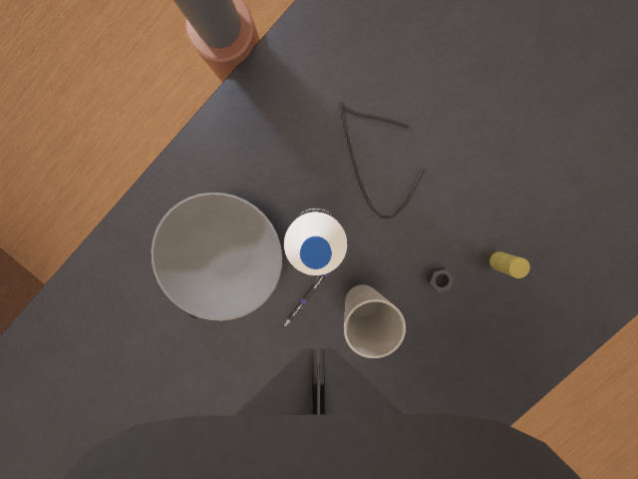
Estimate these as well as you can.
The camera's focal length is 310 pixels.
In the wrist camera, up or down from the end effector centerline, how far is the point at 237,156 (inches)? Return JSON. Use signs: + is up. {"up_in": 4.4}
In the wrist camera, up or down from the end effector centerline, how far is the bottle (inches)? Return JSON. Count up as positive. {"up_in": 0.4}
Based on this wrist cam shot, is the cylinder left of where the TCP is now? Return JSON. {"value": false}
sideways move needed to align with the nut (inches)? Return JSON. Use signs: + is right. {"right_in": 7.7}
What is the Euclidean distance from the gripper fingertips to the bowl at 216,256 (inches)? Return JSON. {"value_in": 15.6}
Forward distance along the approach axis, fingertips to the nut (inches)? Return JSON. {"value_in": 14.3}
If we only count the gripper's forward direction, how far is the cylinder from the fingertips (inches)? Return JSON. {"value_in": 12.7}
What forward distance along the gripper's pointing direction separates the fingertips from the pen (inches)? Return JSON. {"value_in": 14.2}
